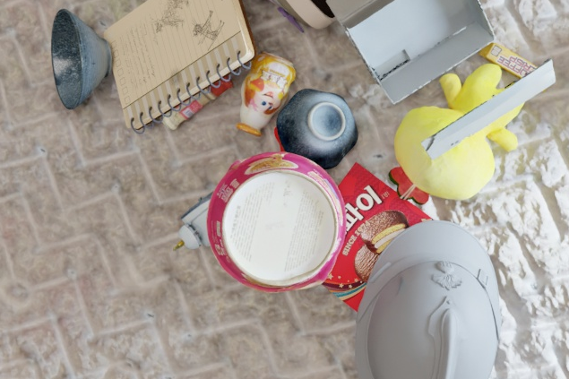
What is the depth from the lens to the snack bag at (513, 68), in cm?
107.0
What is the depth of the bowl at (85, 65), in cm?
112.6
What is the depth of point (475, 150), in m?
0.994
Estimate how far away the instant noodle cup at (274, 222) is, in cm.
100.3
